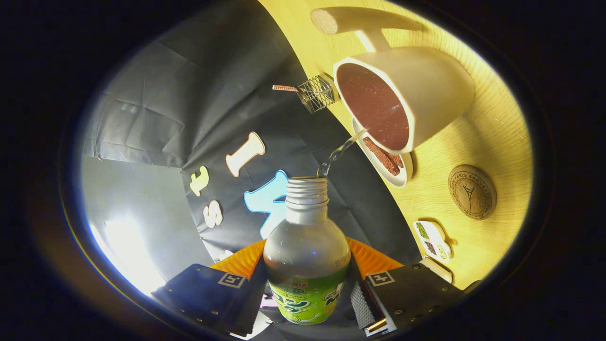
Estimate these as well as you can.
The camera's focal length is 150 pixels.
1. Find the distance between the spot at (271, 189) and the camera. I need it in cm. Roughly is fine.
It's roughly 68 centimetres from the lens.
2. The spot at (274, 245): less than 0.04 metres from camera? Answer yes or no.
No.
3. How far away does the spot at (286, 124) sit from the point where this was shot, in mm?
Depth: 694 millimetres.
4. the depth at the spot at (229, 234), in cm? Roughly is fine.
Looks like 78 centimetres.
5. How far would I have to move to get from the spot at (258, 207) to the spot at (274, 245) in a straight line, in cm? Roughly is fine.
66 centimetres
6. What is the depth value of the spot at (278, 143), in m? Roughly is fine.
0.70 metres, roughly.
